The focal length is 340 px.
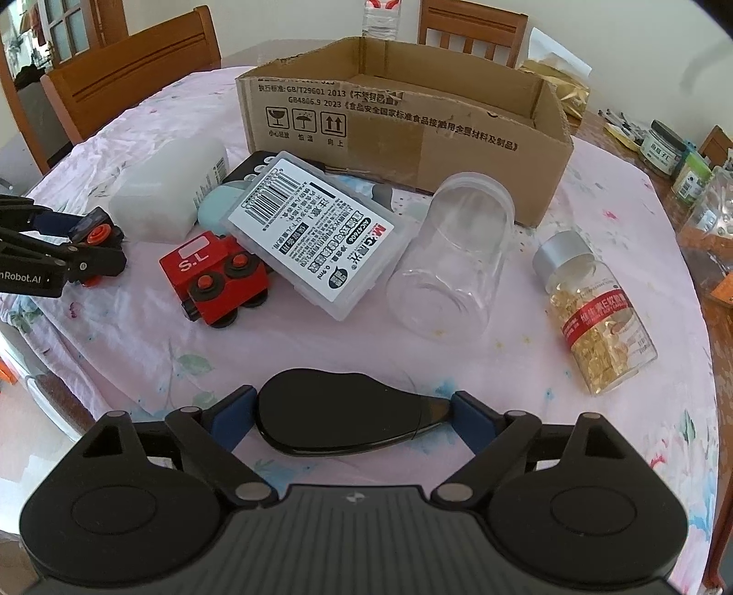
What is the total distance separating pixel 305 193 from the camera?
0.162 metres

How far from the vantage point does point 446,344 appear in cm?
17.4

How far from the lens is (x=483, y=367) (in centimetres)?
16.6

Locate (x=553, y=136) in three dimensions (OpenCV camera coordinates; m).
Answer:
(0.163, -0.146, 0.216)

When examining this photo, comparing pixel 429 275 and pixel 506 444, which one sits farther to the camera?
pixel 429 275

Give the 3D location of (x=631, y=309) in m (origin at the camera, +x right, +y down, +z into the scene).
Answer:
(0.147, -0.003, 0.138)

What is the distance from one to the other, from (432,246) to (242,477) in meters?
0.128

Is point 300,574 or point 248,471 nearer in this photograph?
point 300,574

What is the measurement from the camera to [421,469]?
13.8cm

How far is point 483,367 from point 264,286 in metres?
0.124

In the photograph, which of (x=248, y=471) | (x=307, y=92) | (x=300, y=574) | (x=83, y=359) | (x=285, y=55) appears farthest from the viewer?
(x=285, y=55)

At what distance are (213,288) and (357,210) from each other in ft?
0.259

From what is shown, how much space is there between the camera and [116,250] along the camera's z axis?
7.05 inches

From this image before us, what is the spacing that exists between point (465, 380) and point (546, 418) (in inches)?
1.95

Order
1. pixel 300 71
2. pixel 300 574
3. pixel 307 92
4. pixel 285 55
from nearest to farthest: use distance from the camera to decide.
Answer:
pixel 300 574 < pixel 307 92 < pixel 300 71 < pixel 285 55

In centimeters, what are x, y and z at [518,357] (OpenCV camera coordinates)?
(8.9, 2.3, 17.0)

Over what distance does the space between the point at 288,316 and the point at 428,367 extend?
78 millimetres

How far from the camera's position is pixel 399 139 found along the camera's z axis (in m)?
0.210

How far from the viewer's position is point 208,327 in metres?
0.175

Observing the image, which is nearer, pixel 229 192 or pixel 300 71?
pixel 229 192

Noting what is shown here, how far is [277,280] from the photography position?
7.59 inches

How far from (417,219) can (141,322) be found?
0.629 ft

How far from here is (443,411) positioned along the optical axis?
133mm
